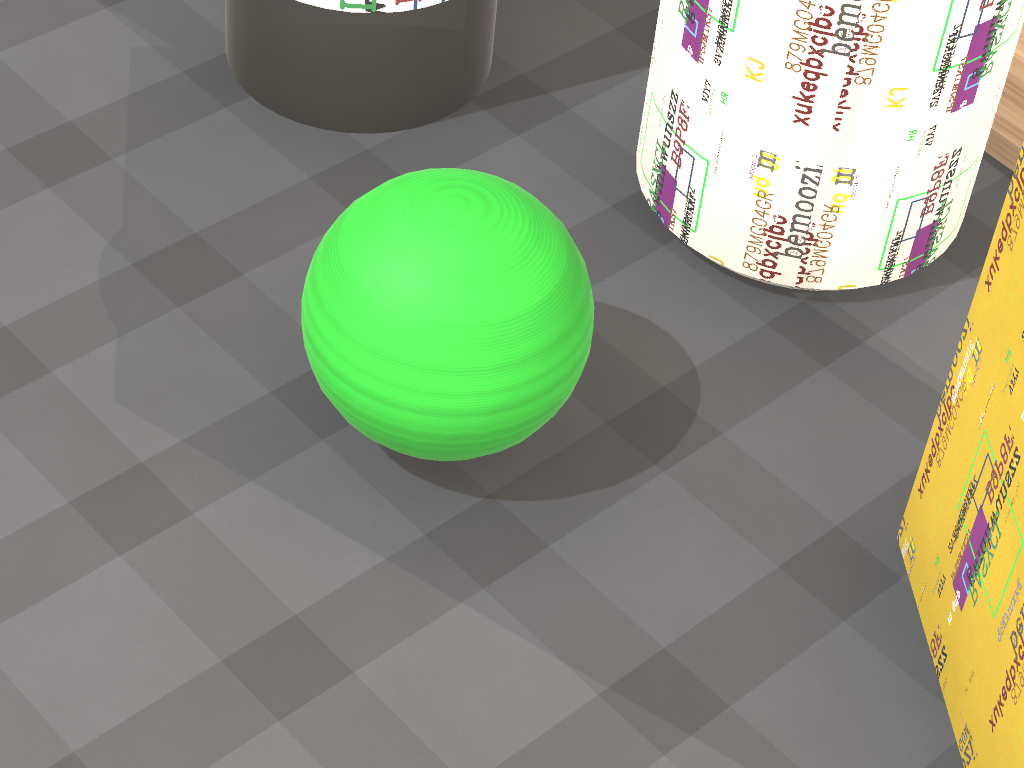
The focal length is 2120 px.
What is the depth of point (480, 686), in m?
0.453
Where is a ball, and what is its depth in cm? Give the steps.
Position in the image: (447, 314)
Opposite edges: (447, 168), (447, 460)
Span in pixels = 460 - 168 = 292 px
Real span ≈ 6.5 cm
Distance from the camera = focal length × real span / span in pixels = 2120 × 6.5 / 292 = 47.2 cm
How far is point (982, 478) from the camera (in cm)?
43.5
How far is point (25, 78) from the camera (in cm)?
58.7
